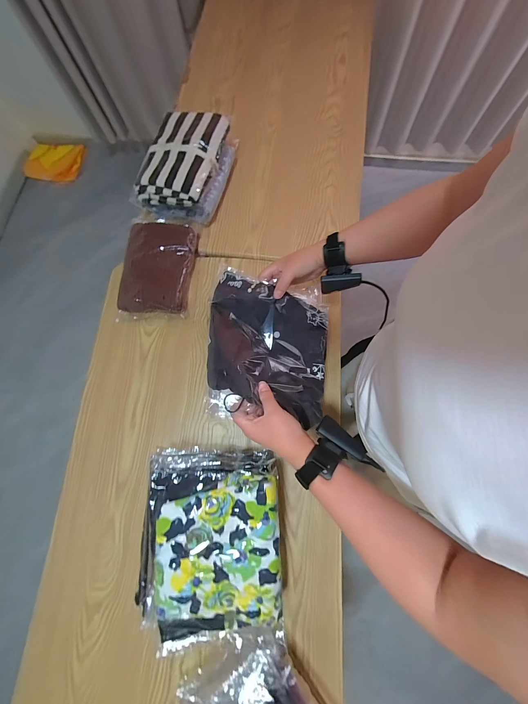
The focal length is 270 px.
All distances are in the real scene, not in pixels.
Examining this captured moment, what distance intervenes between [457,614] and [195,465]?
0.380m

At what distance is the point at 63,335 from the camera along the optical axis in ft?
5.153

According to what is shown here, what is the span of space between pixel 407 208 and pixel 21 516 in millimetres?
2058

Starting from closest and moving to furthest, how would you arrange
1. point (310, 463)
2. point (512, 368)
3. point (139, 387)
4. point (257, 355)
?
point (512, 368)
point (310, 463)
point (257, 355)
point (139, 387)

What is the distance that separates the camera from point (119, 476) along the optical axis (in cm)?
59.4

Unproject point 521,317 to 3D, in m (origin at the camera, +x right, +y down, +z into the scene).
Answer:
(0.149, -0.020, 0.158)

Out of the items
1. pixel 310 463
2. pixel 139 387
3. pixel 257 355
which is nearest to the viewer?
pixel 310 463

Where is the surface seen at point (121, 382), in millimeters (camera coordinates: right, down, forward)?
(-345, 74, 660)

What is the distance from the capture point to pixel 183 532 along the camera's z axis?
435mm

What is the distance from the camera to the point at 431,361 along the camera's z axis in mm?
213

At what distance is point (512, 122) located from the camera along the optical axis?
136.7 centimetres

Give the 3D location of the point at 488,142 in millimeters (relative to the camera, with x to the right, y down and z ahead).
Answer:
(1231, -1148, 1492)

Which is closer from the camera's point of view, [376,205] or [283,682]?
[283,682]

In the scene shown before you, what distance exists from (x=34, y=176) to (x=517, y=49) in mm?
2626

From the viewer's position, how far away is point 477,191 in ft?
1.067

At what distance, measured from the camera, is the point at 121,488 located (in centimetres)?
58.4

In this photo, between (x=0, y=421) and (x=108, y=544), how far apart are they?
1.339m

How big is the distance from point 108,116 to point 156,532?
1.998 meters

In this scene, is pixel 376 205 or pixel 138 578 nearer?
pixel 138 578

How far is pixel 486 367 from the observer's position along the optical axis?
6.69 inches

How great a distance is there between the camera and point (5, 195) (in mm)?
1632

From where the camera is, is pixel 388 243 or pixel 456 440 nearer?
pixel 456 440

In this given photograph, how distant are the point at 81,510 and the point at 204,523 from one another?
316mm
